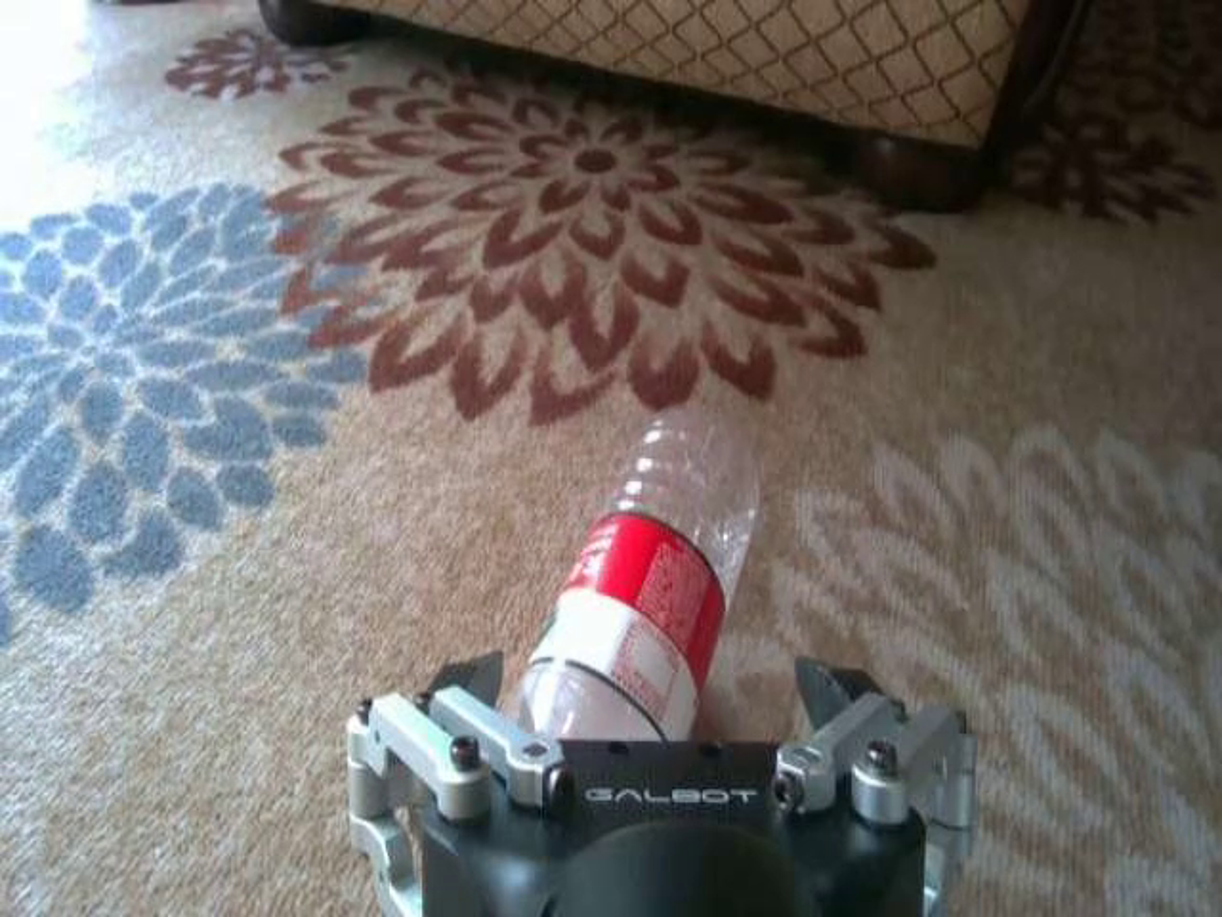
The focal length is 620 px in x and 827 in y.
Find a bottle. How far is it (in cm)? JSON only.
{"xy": [621, 660], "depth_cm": 21.1}
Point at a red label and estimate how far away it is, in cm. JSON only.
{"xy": [638, 562], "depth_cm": 23.2}
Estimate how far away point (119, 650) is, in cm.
28.3
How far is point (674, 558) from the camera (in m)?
0.237
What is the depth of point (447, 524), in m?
0.326
